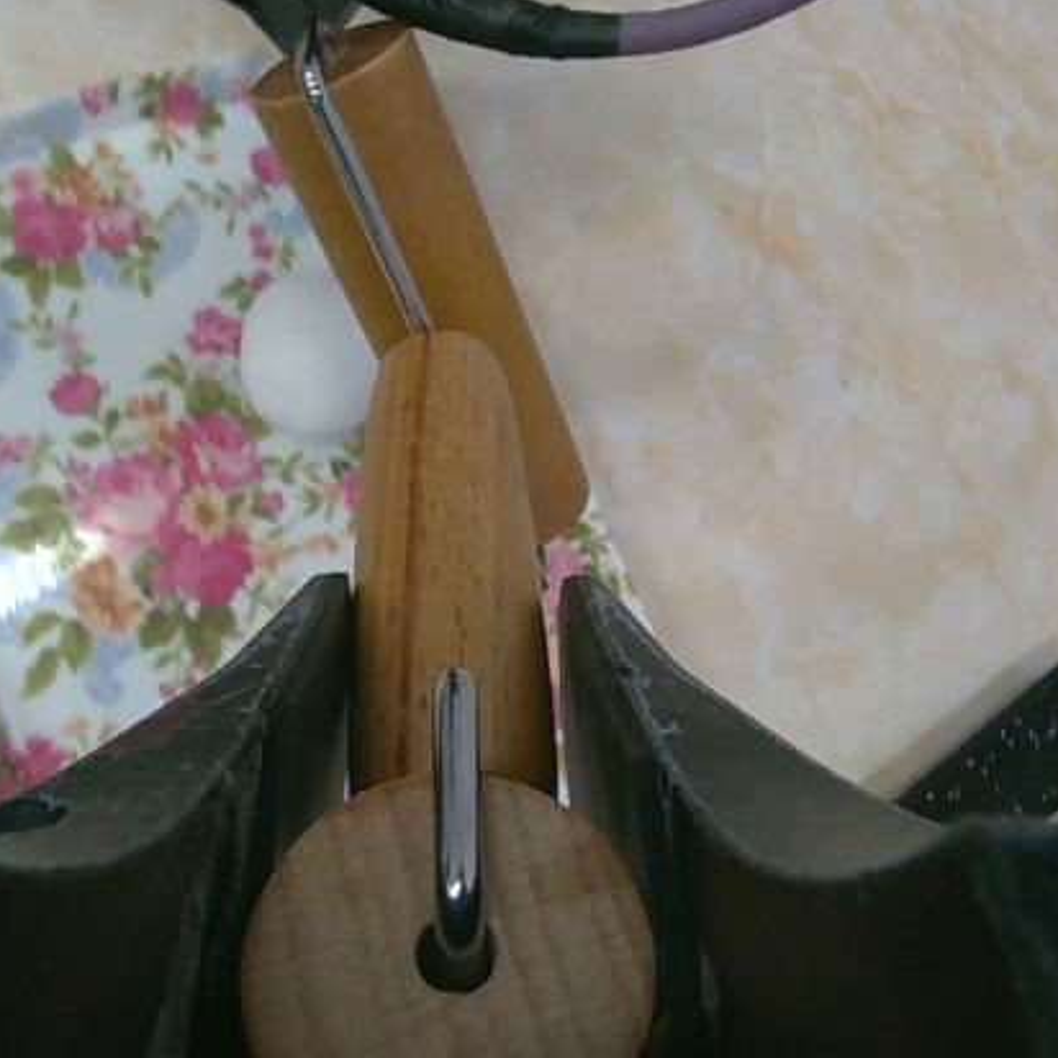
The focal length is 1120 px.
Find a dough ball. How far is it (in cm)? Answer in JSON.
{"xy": [304, 358], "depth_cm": 35.9}
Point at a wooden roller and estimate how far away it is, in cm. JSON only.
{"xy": [450, 263], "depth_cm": 18.6}
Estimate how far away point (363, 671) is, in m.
0.122
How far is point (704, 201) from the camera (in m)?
0.455
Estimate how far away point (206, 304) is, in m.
0.378
